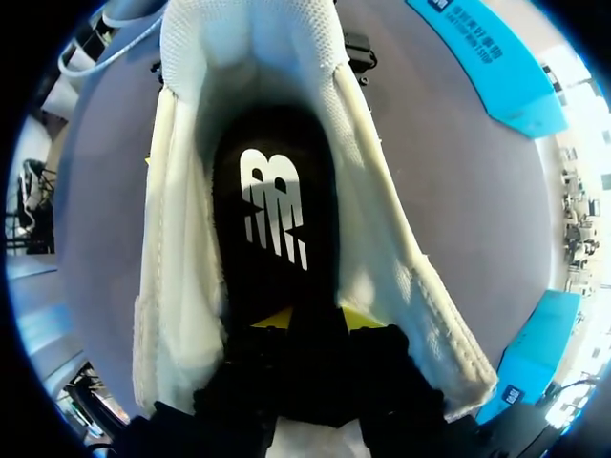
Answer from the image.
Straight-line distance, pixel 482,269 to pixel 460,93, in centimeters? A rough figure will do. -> 24
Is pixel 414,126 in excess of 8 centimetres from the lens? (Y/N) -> Y
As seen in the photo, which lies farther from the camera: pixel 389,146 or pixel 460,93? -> pixel 460,93
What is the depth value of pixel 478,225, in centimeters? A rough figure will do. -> 17
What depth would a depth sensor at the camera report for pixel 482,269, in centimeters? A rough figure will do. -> 17
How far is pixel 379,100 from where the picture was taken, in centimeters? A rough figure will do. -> 14
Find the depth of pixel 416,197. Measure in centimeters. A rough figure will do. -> 15
